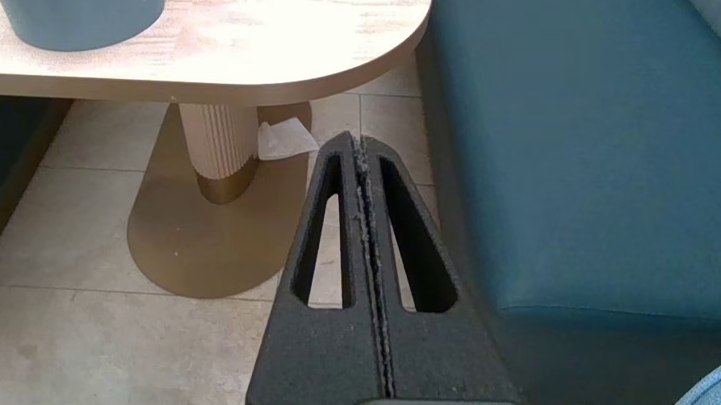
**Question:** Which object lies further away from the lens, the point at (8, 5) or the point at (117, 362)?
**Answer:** That's the point at (117, 362).

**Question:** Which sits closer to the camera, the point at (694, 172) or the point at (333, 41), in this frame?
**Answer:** The point at (333, 41) is nearer.

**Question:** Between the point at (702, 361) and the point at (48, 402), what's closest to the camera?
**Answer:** The point at (702, 361), I think.

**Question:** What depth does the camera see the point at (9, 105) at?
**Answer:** I'd say 98.6 cm.

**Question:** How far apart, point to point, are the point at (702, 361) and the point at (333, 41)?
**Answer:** Around 63.9 cm.

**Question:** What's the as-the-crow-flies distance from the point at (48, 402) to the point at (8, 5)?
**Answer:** roughly 76.4 cm

